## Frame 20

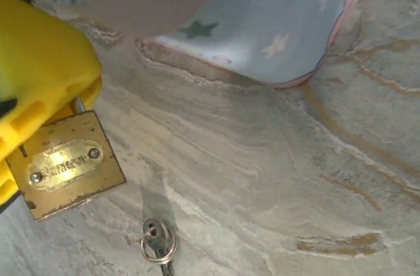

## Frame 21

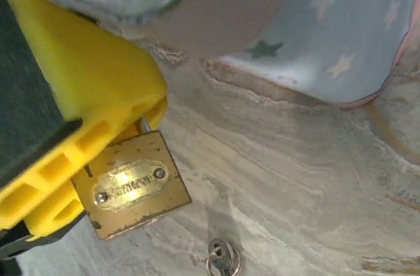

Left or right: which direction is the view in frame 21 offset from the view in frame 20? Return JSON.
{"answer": "left"}

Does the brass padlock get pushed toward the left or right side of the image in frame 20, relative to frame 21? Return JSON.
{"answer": "left"}

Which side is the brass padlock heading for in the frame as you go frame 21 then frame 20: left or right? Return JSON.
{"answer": "left"}

